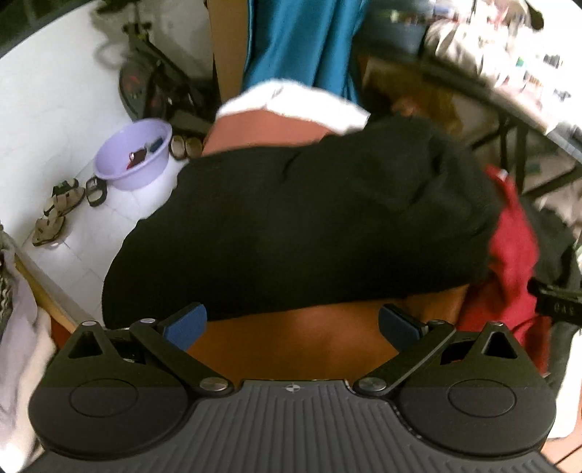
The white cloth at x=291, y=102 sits 44.5 cm from the camera.
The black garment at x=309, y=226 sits 30.2 cm from the camera.
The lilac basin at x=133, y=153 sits 120.2 cm from the camera.
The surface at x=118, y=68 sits 109.8 cm from the camera.
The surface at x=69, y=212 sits 104.8 cm from the camera.
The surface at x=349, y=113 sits 47.1 cm from the camera.
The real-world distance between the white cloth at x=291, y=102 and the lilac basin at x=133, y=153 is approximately 115.4 cm.
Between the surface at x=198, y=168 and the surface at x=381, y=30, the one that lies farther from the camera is the surface at x=381, y=30.
